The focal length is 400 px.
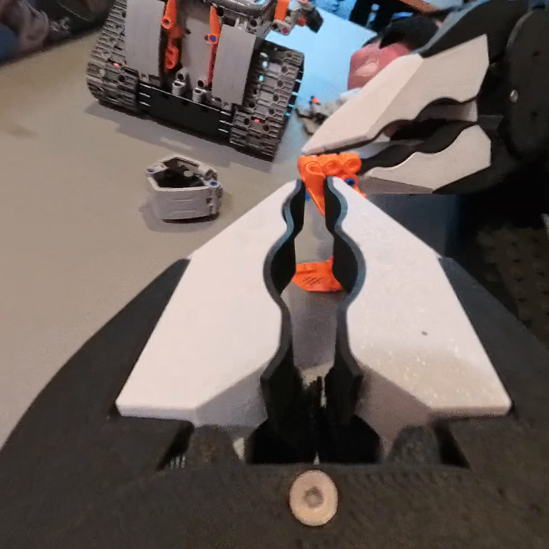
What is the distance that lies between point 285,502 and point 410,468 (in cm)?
1.7

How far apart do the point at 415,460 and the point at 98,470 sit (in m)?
0.044

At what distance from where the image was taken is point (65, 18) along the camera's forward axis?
364 millimetres

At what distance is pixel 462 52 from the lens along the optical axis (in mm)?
158

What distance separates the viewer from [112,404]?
0.071 metres

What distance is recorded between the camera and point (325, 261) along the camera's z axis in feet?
0.926

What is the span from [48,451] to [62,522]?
11 mm

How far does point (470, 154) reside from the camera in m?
0.183

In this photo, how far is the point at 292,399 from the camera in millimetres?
216

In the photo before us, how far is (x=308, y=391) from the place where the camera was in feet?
0.722

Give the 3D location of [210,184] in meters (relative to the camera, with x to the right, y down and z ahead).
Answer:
(-0.039, -0.062, 0.261)

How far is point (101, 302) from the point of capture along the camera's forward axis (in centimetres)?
22.8

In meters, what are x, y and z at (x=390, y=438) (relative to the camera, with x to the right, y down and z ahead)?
(0.022, 0.029, 0.075)

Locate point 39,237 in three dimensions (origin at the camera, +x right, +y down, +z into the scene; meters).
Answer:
(-0.132, -0.025, 0.244)

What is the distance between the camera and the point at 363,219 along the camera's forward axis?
106 mm
